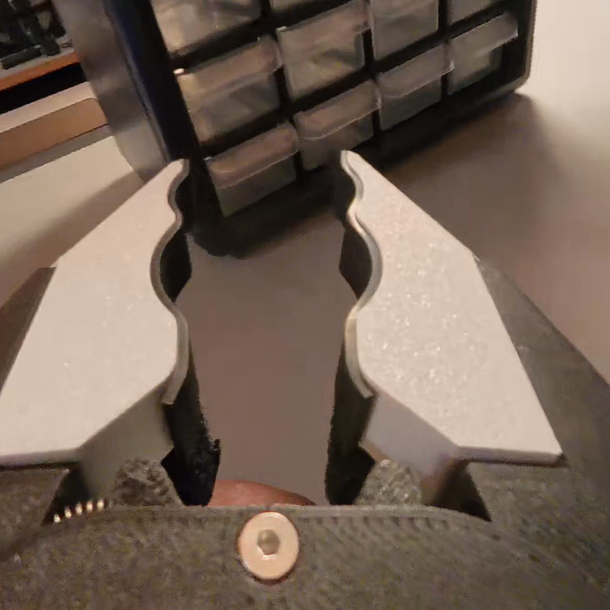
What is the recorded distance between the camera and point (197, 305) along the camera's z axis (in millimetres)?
257

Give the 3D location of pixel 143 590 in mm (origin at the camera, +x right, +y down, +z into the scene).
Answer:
(-16, 26, 52)

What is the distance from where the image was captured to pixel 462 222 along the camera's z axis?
26.6 centimetres

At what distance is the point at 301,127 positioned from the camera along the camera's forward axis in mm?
257

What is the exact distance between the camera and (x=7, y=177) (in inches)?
15.77

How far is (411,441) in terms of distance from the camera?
7.1 cm

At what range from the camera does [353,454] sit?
7.50 inches

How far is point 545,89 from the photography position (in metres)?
0.35

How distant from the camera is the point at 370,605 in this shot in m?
0.05

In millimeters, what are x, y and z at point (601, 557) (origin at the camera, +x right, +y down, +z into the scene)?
(31, 26, 61)

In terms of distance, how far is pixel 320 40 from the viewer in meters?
0.23
